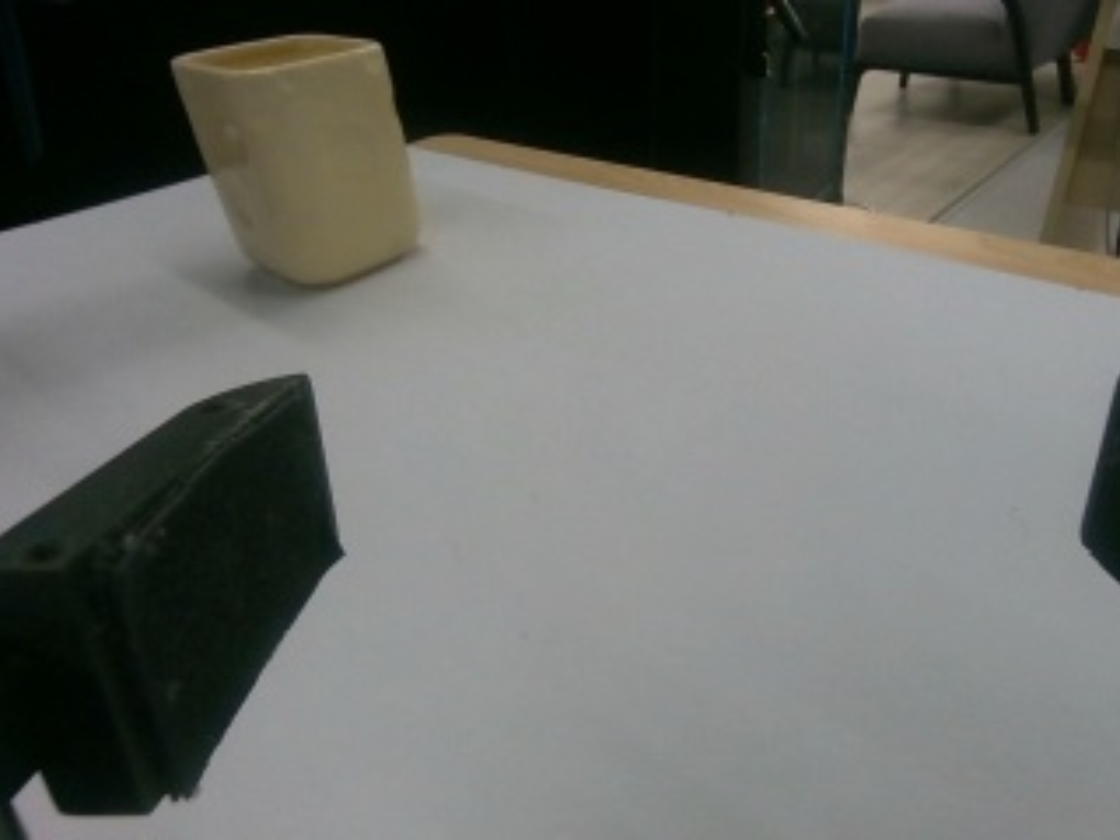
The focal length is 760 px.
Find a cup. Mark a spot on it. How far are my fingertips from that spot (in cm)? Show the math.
Where the fingertips would meet: pixel (713, 464), depth ≈ 11.2 cm
Cup: pixel (285, 96), depth ≈ 35.0 cm
Forward = object depth - fingertip depth = 35.0 - 11.2 = 23.8 cm
Right of the fingertips ≈ -17.9 cm
Down from the fingertips ≈ -15.6 cm
Straight-line distance = sqrt(forward^2 + right^2 + down^2) = sqrt(23.8^2 + (-17.9)^2 + (-15.6)^2) = 33.6 cm
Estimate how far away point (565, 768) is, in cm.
18.1
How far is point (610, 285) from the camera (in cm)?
40.1
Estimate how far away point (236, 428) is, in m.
0.07
